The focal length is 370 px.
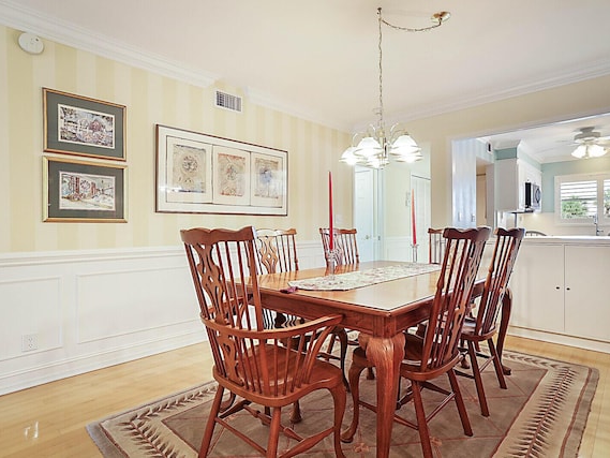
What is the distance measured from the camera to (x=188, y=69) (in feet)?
10.6

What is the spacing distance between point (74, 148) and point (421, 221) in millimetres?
5412

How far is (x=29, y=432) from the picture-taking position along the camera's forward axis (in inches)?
74.5

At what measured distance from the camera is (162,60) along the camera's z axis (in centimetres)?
306

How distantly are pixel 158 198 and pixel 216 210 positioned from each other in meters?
0.57

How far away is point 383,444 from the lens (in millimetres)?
1434

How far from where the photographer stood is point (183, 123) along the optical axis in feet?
10.8

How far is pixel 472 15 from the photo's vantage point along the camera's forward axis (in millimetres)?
2432

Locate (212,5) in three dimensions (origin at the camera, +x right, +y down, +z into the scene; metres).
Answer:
(-0.59, -1.42, 2.34)

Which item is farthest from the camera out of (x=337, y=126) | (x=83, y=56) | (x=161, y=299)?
(x=337, y=126)

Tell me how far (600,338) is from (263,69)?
3765 millimetres

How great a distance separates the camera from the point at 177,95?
3244mm

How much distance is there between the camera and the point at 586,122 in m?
3.87

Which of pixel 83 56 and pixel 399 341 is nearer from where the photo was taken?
pixel 399 341

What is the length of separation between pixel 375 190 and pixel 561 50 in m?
2.77

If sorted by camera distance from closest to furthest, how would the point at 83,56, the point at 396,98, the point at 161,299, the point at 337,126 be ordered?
1. the point at 83,56
2. the point at 161,299
3. the point at 396,98
4. the point at 337,126

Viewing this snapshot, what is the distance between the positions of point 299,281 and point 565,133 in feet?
13.5

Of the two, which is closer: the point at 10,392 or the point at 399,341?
the point at 399,341

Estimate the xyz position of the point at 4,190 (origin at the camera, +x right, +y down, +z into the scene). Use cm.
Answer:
(-193, -25, 235)

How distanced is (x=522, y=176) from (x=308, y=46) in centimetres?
369

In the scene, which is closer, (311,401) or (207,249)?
(207,249)

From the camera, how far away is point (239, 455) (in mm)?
1698

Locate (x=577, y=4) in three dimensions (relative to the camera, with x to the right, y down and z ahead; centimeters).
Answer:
(171, -141, 231)
